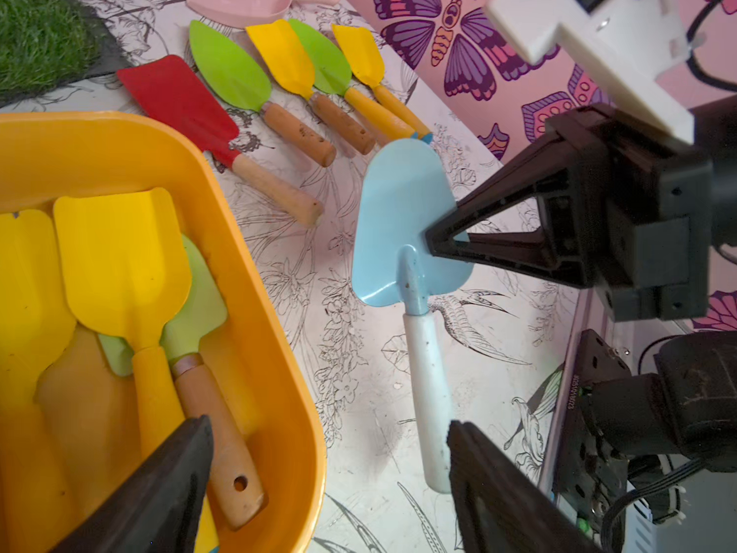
[request] Which horizontal direction in the frame leads the wooden handle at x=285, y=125 to the blue shovel?
[reply] right
[request] Considering only down and up in the image, which one backs the gripper off from the blue shovel?
[reply] down
[request] Judging by the image, which way, down or up, should the blue shovel go to reach the green blade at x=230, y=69?
[reply] up
[request] How does the blue shovel compare with the green blade in distance from the camera? Answer farther or closer.
[reply] closer
[request] Would the fingers be to the left of the green blade in this picture? Write 1 for yes and 0 for no.
[reply] 0
